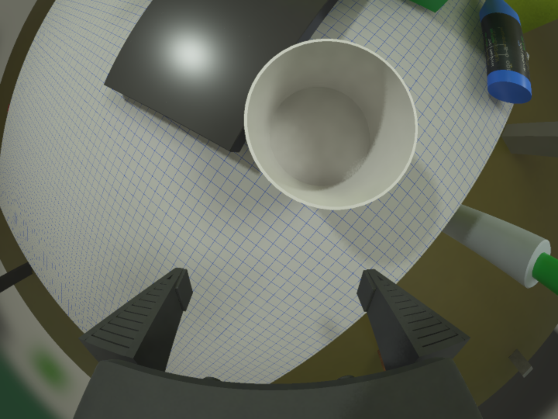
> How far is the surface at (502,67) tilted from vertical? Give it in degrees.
26
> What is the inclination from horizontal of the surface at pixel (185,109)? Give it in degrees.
0
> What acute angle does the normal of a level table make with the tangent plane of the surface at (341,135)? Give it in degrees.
90
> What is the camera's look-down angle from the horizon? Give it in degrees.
76
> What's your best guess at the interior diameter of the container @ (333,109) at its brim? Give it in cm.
10
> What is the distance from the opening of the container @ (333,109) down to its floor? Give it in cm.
9
